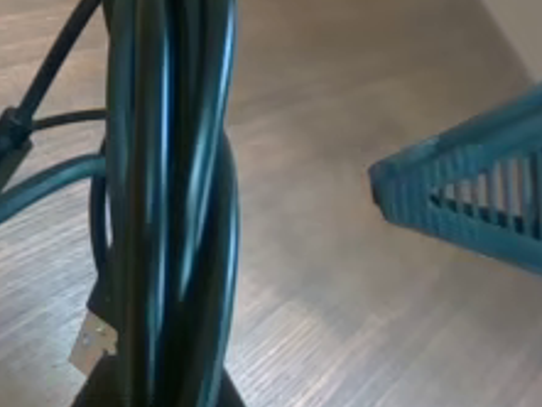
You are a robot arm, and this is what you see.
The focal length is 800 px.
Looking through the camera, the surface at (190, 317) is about 0.085 m away.
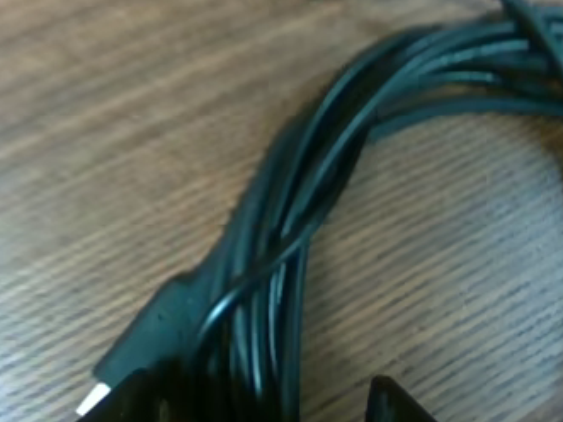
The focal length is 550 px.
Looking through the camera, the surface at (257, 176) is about 0.114 m away.
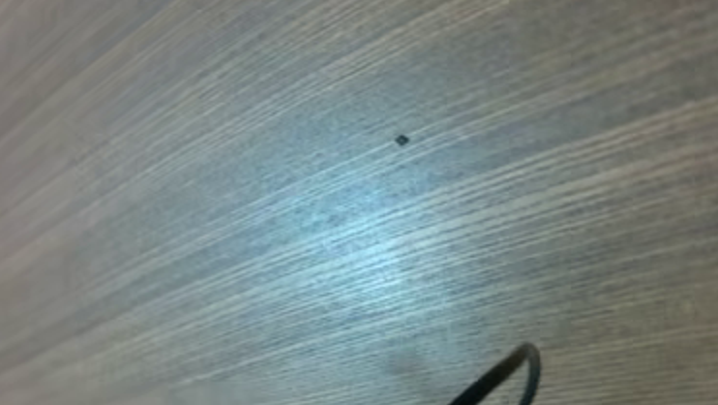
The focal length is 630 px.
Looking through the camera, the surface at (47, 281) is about 0.399 m away.
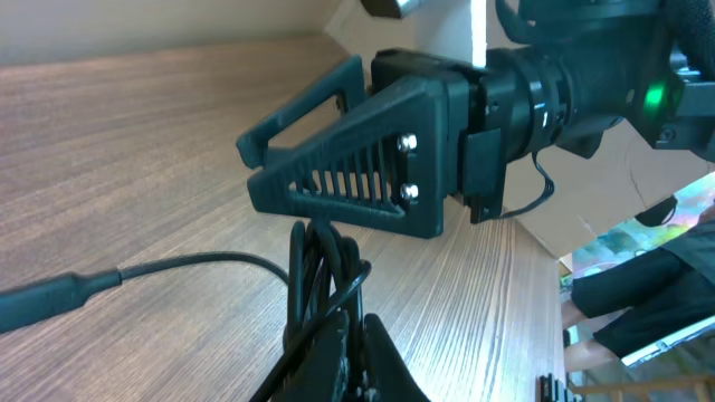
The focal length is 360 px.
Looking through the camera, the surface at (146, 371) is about 0.272 m away.
